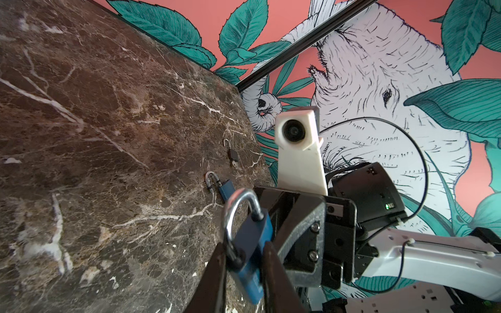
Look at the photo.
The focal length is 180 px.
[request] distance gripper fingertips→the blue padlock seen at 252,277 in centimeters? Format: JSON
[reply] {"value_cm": 1.1}
